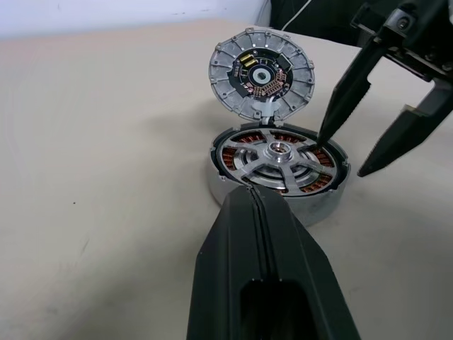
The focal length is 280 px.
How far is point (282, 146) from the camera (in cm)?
18.7
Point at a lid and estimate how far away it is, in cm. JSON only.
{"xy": [262, 74], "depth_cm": 21.3}
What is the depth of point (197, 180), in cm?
19.7
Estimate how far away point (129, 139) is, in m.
0.238
